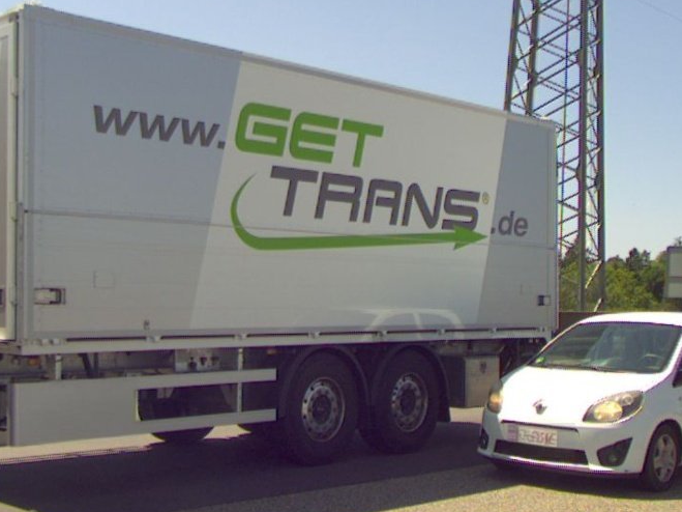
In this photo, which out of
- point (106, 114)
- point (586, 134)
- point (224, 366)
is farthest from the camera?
point (586, 134)

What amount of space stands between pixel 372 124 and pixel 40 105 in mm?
3941

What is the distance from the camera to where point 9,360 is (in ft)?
26.0

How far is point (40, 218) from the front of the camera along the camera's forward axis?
7413mm

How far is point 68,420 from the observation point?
347 inches

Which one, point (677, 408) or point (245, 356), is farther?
point (245, 356)

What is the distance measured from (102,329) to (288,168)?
2.44m

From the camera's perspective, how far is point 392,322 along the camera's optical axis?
10374 mm

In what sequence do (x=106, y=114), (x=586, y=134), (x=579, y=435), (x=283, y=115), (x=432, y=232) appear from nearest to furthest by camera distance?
(x=106, y=114), (x=579, y=435), (x=283, y=115), (x=432, y=232), (x=586, y=134)

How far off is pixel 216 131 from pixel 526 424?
11.8 ft

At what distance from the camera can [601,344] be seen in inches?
438

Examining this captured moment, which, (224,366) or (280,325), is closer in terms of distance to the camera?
(280,325)

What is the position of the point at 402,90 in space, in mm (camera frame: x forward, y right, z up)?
(10493, 580, 1581)

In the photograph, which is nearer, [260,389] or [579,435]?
[579,435]

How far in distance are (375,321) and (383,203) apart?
1133 mm

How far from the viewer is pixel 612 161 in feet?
250

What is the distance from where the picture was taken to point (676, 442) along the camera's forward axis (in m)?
8.93

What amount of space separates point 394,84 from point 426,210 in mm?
1327

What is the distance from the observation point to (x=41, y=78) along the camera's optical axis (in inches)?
295

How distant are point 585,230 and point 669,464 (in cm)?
6308

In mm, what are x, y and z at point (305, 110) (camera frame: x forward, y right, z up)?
(9607, -348, 1293)

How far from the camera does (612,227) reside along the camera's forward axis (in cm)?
7602

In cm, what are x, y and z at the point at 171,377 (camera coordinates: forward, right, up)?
(1056, -177, -122)
